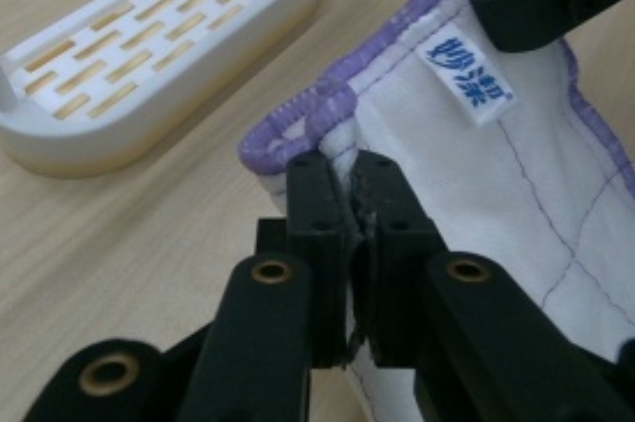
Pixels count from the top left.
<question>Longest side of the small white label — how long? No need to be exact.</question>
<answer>Approximately 2cm.</answer>
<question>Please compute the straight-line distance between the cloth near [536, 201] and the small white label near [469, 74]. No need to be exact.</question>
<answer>Approximately 4cm.</answer>
